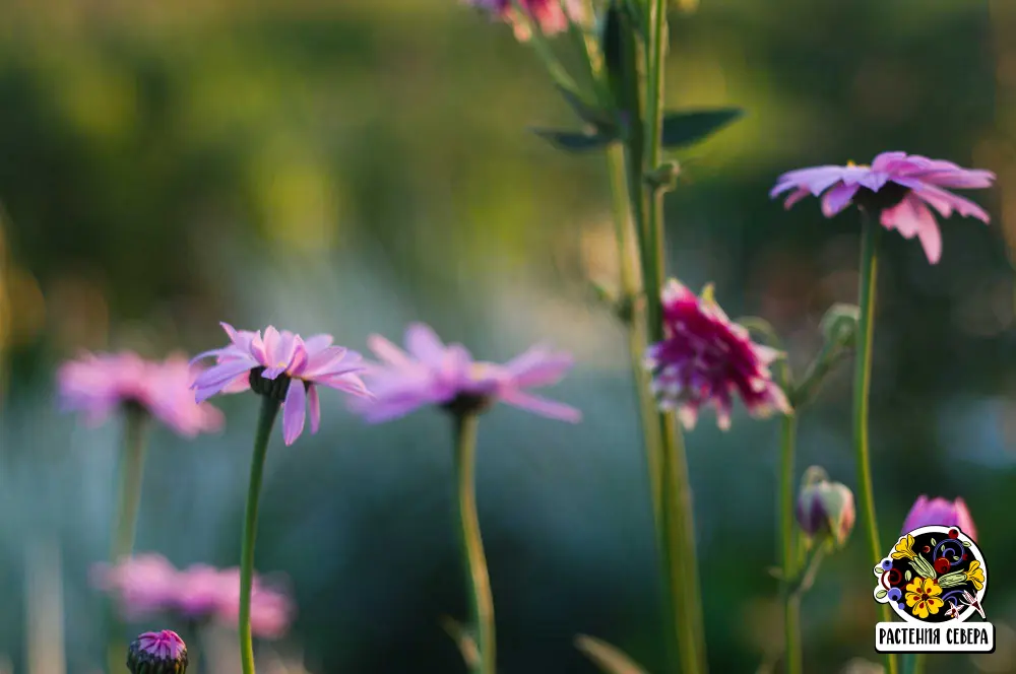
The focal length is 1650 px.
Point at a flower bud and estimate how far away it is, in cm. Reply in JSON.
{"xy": [825, 508], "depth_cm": 40.4}
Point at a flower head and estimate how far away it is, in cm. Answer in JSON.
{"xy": [457, 379], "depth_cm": 46.8}
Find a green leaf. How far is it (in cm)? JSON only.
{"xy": [696, 125], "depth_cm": 42.5}
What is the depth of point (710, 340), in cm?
40.7
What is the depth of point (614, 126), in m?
0.43
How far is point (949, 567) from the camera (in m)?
0.37
